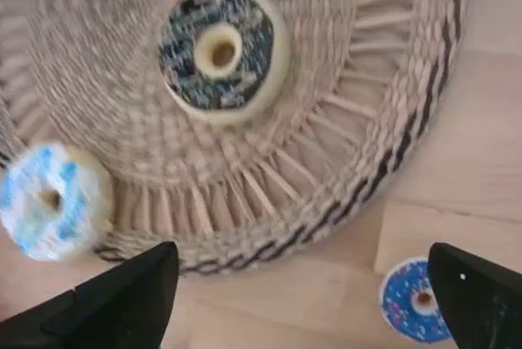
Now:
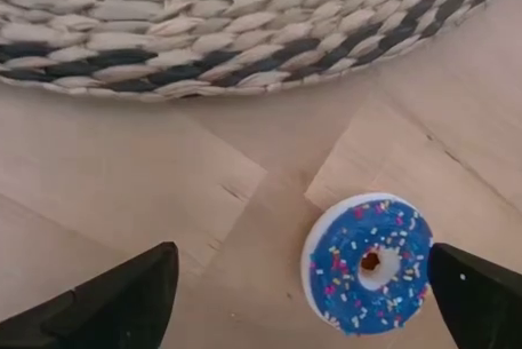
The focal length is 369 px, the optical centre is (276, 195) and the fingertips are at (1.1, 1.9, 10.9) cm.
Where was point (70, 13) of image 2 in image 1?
[244, 239]
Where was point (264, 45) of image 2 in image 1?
[315, 218]
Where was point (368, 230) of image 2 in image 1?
[410, 279]
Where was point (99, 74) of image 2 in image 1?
[261, 258]
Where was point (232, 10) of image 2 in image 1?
[297, 209]
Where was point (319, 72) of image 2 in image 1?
[345, 217]
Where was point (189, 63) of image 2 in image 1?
[289, 239]
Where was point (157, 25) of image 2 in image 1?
[273, 229]
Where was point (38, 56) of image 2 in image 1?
[240, 260]
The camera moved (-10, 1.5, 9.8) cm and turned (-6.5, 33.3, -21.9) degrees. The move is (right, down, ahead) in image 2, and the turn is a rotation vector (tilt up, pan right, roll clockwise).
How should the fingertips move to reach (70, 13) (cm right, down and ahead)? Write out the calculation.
Same point in image 1: (244, 239)
Lens distortion: small
Corrected for the turn = (244, 239) rotated by (6.5, -33.3, 21.9) degrees = (-19, 135)
Disparity in y = 135 - 13 = 122 px
Pixels from centre = 135 - 195 = -60 px
Depth = (focal length * move down - pixels from centre * move ahead) / disparity = (369 * 1.5 - (-60) * 9.8) / 122 = (553.5 - (-588)) / 122 = 1141.5 / 122 = 9.4 cm
Right of the camera = (x - centre x) * depth / focal length = (70 - 276) * 9.4 / 369 = -5.2 cm
Down from the camera = (y - centre y) * depth / focal length = (13 - 195) * 9.4 / 369 = -4.6 cm
Offset = (right, down, depth) - fingertips = (-5.2, -4.6, 9.4) - (1.1, 1.9, 10.9) = (-6.3, -6.5, -1.5) cm
Between the fingers? no
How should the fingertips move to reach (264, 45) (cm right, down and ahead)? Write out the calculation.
Same point in image 1: (315, 218)
Lens distortion: small
Corrected for the turn = (315, 218) rotated by (6.5, -33.3, 21.9) degrees = (87, 145)
Disparity in x = 87 - 264 = -177 px
Pixels from centre = 87 - 276 = -189 px
Depth = (focal length * move right - pixels from centre * move ahead) / disparity = (369 * (-10) - (-189) * 9.8) / (-177) = (-3690 - (-1852.2)) / (-177) = -1837.8 / (-177) = 10.4 cm
Right of the camera = (x - centre x) * depth / focal length = (264 - 276) * 10.4 / 369 = -0.3 cm
Down from the camera = (y - centre y) * depth / focal length = (45 - 195) * 10.4 / 369 = -4.2 cm
Offset = (right, down, depth) - fingertips = (-0.3, -4.2, 10.4) - (1.1, 1.9, 10.9) = (-1.4, -6.1, -0.5) cm
Between the fingers? no
